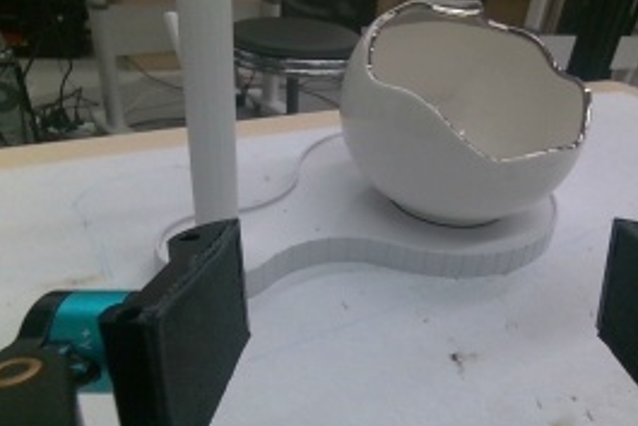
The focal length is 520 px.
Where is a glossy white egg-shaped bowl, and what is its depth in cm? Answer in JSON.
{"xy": [465, 111], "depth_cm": 34.1}
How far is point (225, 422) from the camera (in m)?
0.190
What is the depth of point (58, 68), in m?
2.195
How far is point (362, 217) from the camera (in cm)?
29.7
